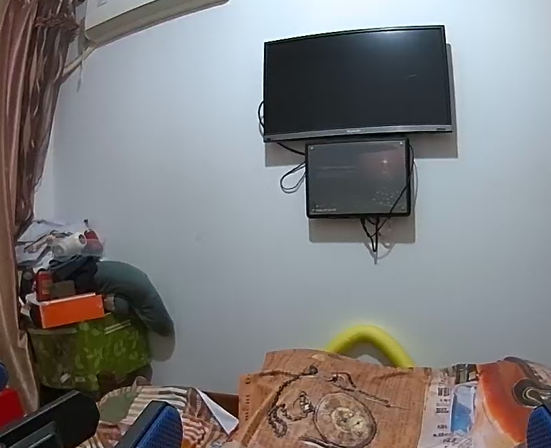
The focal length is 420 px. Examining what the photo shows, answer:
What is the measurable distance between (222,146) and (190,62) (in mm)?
477

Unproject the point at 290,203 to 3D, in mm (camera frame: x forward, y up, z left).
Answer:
(1709, 81, -58)

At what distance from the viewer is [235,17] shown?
5.892 feet

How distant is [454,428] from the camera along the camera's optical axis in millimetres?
721

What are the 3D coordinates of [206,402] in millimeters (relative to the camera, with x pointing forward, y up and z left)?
(1136, -507, 215)

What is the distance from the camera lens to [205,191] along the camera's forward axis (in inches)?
72.71

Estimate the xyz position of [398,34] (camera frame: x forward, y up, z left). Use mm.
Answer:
(1472, 756, -441)

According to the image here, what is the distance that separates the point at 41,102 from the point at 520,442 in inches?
100.24

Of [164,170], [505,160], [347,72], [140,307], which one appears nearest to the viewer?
[505,160]

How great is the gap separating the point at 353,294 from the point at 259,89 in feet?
3.130

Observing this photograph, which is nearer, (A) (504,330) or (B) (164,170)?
(A) (504,330)

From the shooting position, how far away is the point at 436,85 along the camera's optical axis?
4.682 feet

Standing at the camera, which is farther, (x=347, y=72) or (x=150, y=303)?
(x=150, y=303)

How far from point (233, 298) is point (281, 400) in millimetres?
1048

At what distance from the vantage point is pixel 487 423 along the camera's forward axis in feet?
2.230

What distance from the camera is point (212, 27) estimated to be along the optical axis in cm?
184.1

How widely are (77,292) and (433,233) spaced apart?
1.456 m

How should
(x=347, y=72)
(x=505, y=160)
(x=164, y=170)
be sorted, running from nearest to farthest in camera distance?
1. (x=505, y=160)
2. (x=347, y=72)
3. (x=164, y=170)

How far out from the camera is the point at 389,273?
1.571 m

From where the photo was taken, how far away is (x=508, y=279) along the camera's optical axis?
1402 millimetres

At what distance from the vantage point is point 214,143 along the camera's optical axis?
183.0 centimetres

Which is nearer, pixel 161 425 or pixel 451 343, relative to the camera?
pixel 161 425

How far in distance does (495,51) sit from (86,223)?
2097mm
